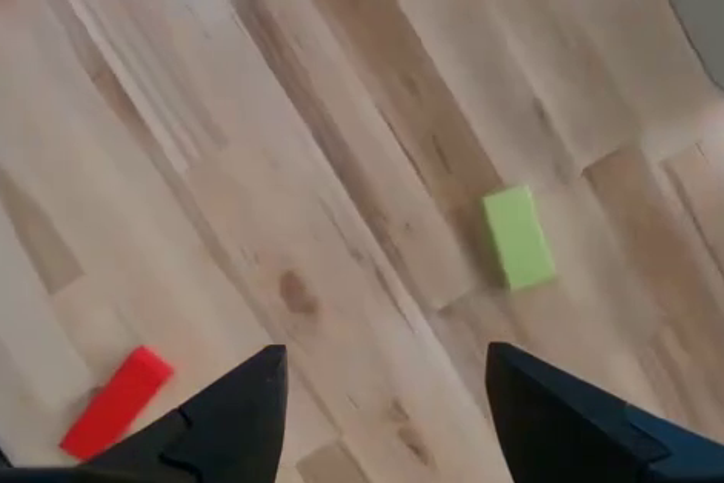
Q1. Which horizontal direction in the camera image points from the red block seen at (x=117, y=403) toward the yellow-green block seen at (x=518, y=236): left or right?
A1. Right.

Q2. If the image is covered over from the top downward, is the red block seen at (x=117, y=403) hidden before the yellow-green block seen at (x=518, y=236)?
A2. No.

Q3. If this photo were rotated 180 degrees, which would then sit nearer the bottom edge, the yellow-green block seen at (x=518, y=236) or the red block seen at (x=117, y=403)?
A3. The yellow-green block.

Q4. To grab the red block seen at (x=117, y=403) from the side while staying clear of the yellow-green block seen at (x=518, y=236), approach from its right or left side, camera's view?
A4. Left.

